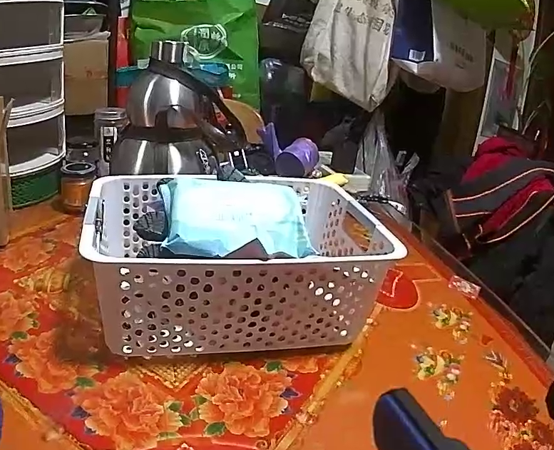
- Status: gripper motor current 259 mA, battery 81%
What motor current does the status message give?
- 259 mA
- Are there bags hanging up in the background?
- Yes, several bags are hanging at the top of the view.
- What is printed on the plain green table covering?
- It's orange and red, with flowers.
- What distance is there between the spot at [108, 98] and the white perforated basket at [242, 303]? Give it in m. Roughly is fine.
- Measured in 3D, the distance from the spot at [108, 98] to the white perforated basket at [242, 303] is 0.90 m.
- The white perforated basket at [242, 303] is how far from the camera? Give it in m. Roughly is fine.
- The scene depth at the white perforated basket at [242, 303] is 0.38 m.
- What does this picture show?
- A cluttered room with a basket holding a few things on a flowery tabletop, and a metal flask, bags and clothes behind it.
